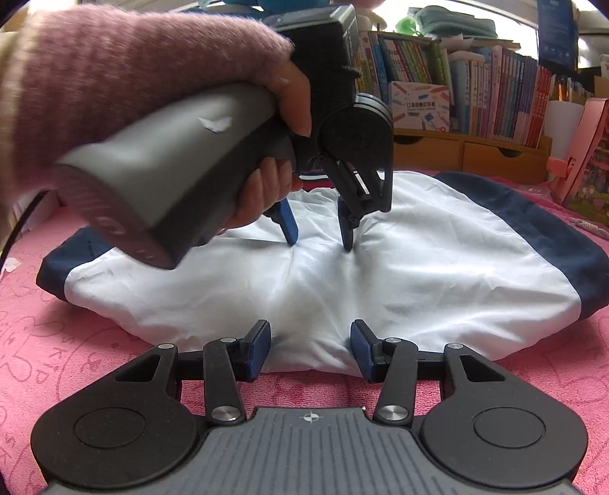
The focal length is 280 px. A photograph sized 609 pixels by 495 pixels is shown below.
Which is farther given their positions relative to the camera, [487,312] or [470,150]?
[470,150]

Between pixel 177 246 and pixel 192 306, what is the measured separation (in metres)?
0.098

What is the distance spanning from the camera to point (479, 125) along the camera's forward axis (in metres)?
0.463

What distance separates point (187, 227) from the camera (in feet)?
0.223

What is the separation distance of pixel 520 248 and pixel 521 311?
70mm

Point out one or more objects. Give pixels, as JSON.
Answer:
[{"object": "pink cloth", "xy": [57, 342]}, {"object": "pink box", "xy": [582, 152]}]

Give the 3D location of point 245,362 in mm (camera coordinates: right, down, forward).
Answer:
(-22, 34, 90)

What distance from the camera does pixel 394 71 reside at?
18.66 inches

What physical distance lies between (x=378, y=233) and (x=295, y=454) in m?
0.193

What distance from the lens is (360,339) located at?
0.112m

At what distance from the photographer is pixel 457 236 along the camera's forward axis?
202 mm

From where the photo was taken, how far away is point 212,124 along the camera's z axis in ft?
0.240

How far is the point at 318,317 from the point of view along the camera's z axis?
149 mm

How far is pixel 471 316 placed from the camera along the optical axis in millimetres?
135

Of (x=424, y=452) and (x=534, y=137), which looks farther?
(x=534, y=137)

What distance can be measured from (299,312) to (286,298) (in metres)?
0.013

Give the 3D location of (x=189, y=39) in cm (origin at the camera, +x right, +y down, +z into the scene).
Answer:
(-3.7, -6.8, 6.1)

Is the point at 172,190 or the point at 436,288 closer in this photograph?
the point at 172,190
